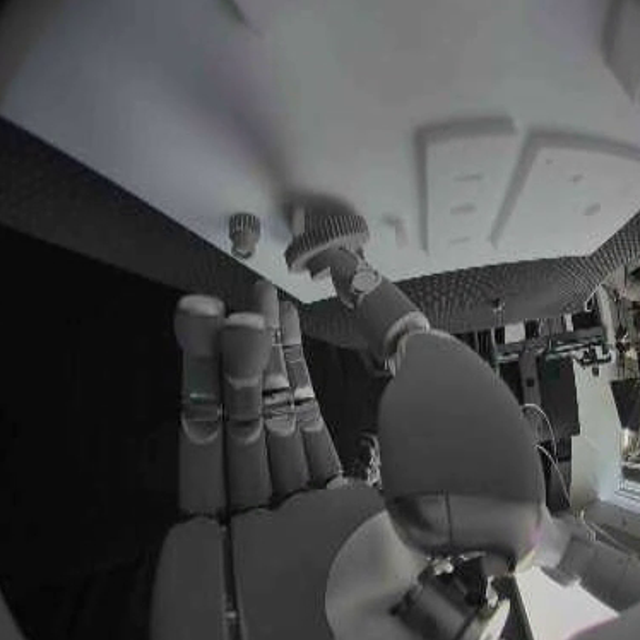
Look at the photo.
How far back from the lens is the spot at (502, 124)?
Roughly 3.0 inches.

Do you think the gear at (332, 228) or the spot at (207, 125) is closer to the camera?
The spot at (207, 125).

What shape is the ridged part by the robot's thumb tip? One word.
Round

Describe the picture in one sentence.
A grey robotic hand reaches with its thumb towards a ridged, gear-like part on a pale surface, with a cluttered room in the background.

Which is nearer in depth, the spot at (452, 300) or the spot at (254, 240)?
The spot at (254, 240).

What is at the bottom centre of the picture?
It is a grey robotic hand with jointed fingers.

